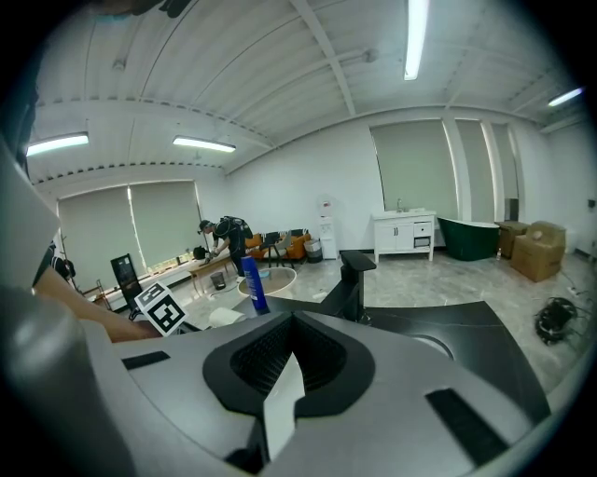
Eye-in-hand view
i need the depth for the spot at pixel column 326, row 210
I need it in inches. 99.7 inches.
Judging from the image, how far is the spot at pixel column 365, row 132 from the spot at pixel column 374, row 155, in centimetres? 45.6 centimetres.
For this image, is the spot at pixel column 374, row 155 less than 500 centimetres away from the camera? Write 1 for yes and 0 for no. 1
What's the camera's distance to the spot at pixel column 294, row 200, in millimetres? 2977 millimetres.
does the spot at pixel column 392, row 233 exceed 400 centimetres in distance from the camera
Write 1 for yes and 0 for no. 0
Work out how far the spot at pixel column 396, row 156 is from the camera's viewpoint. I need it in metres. 1.943 metres.
